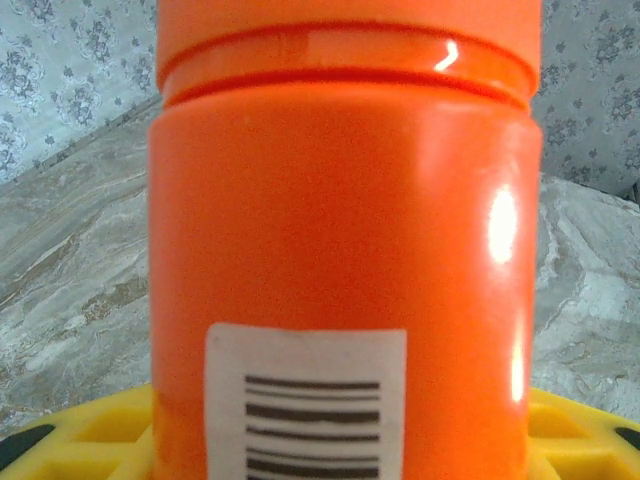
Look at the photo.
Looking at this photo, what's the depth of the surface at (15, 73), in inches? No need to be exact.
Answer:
17 inches
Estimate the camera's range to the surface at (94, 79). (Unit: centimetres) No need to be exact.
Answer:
52 centimetres
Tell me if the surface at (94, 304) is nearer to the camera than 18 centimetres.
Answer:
nope
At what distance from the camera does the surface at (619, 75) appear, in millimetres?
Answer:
528 millimetres
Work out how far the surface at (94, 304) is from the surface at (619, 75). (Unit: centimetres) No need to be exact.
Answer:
70 centimetres
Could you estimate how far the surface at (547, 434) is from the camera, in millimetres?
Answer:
68 millimetres
